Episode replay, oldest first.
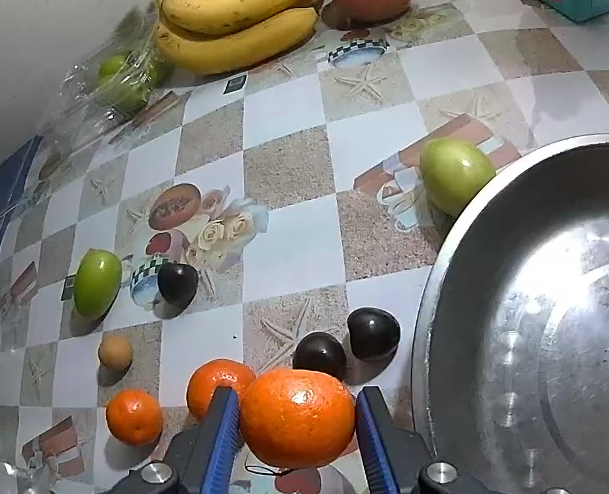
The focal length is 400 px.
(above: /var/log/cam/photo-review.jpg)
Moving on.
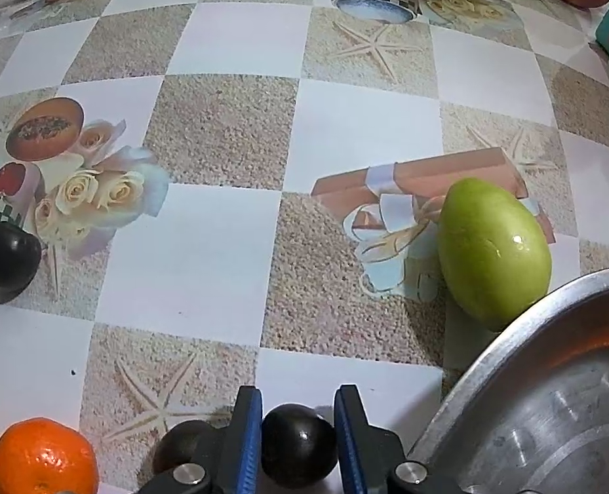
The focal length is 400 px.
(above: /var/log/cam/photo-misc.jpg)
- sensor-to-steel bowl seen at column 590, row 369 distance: 132 mm
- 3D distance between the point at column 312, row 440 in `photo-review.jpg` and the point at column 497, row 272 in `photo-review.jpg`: 132 mm
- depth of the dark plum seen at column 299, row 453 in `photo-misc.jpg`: 107 mm
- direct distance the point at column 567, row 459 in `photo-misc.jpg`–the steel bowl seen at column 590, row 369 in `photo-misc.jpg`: 39 mm
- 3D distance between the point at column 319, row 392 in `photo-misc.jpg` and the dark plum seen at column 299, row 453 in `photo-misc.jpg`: 29 mm
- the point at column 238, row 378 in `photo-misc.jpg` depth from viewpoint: 135 mm
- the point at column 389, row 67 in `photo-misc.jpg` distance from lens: 186 mm
